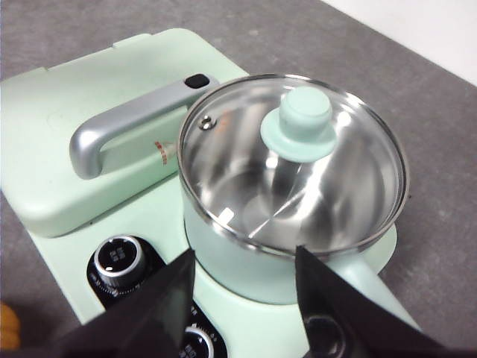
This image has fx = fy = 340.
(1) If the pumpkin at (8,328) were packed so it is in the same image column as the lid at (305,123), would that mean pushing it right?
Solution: yes
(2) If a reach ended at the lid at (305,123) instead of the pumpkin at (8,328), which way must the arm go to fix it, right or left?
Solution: left
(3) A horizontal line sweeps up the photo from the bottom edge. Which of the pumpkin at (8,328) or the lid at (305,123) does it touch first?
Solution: the pumpkin
